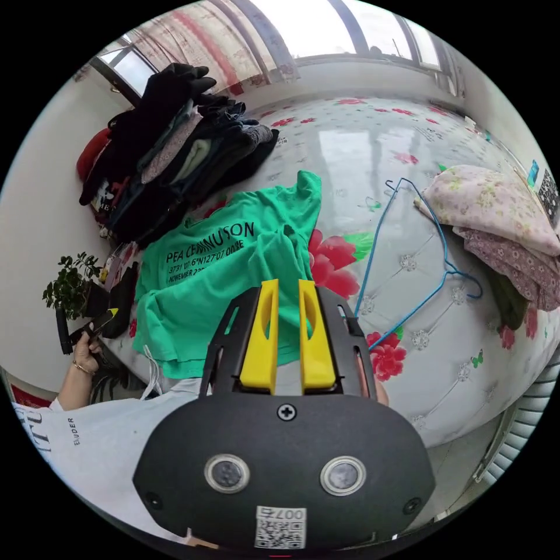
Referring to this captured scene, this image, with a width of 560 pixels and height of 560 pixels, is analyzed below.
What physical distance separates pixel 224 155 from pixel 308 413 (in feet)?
2.054

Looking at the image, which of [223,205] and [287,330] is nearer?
[287,330]

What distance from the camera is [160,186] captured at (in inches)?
17.56

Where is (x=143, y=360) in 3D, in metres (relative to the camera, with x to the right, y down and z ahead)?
(-0.419, 0.231, 0.372)

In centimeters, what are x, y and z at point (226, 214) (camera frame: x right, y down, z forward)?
(-15.8, -21.1, 45.1)

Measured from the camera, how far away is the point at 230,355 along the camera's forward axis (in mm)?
68

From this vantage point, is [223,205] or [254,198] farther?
[223,205]

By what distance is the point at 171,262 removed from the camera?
47.4 centimetres

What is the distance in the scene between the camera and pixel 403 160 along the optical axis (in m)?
0.328

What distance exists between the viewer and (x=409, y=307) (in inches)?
8.83

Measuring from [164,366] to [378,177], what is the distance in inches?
29.19

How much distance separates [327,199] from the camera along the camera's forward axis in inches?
14.24

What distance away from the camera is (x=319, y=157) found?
44.2 cm

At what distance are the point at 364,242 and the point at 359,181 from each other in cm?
20.4

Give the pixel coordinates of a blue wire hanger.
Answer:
(409, 263)

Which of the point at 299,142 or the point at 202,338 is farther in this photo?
the point at 299,142

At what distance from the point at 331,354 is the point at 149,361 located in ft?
1.738

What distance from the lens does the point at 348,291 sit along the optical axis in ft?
0.889
